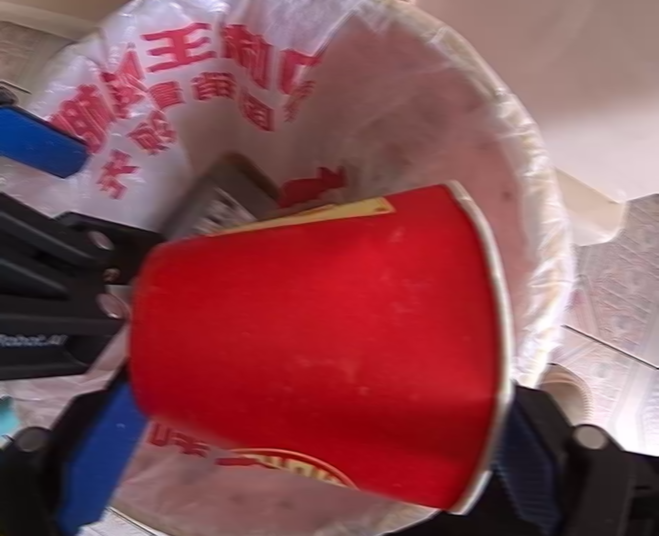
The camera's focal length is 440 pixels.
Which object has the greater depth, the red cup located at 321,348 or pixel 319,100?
pixel 319,100
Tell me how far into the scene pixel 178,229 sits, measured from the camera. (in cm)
25.6
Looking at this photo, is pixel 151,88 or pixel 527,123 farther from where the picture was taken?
pixel 151,88
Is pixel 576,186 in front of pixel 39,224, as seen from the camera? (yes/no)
no
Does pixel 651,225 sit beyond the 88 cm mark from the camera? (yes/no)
no
